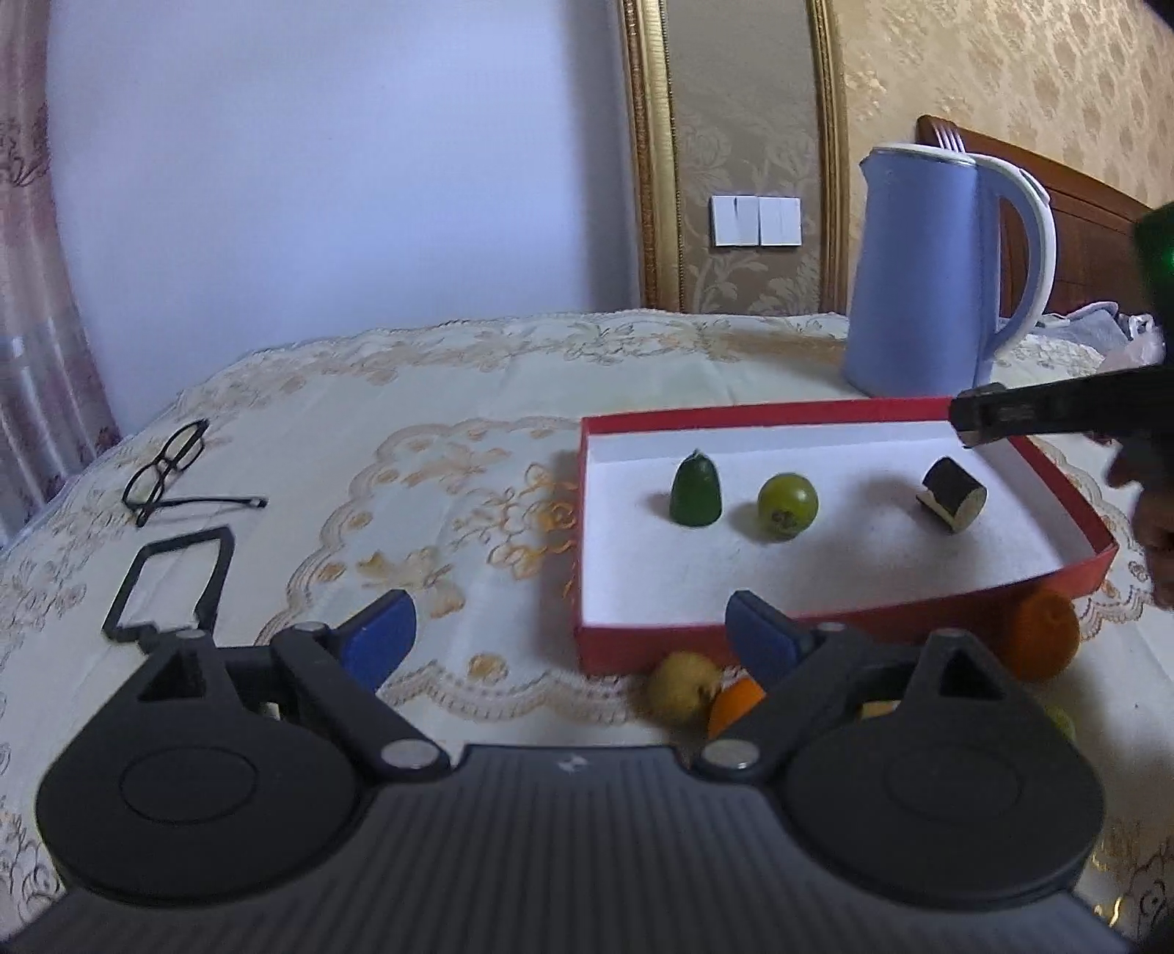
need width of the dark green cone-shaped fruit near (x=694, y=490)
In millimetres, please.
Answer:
28 millimetres.
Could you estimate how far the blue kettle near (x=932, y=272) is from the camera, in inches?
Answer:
13.9 inches.
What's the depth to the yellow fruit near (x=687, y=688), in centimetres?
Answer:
19.1 centimetres.
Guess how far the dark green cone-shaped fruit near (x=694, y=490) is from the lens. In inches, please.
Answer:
11.8 inches.
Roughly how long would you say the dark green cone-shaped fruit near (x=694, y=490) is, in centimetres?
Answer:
4.4 centimetres.
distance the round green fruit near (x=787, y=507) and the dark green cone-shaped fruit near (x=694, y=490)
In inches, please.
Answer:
2.1 inches.
